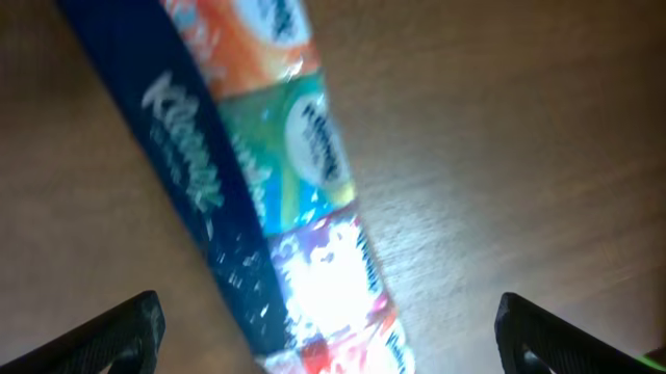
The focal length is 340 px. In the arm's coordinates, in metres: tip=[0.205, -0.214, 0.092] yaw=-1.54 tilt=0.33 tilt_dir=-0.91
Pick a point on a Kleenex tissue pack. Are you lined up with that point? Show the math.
Kleenex tissue pack: pixel (277, 208)
Going straight down, the gripper lands at: (302, 252)
Offset right in the picture ≈ -0.009 m
Offset up in the picture ≈ 0.019 m
Picture right, in the arm's axes = (cos(yaw), sin(yaw)) = (cos(-1.54), sin(-1.54)) = (0.031, -1.000)
Picture up, in the arm's axes = (-sin(yaw), cos(yaw)) = (1.000, 0.031)
Move = offset right × picture right + offset up × picture up = -0.009 × (0.031, -1.000) + 0.019 × (1.000, 0.031) = (0.019, 0.010) m
Goal = tip + move = (0.205, -0.214) + (0.019, 0.010) = (0.224, -0.204) m
Distance to move = √(0.019² + 0.010²) = 0.021 m
Lined up (within 0.02 m)? 0.021 ≥ 0.02, so no
